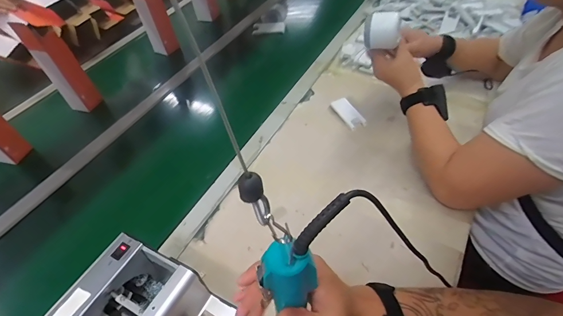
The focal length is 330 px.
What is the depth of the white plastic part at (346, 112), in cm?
74.3
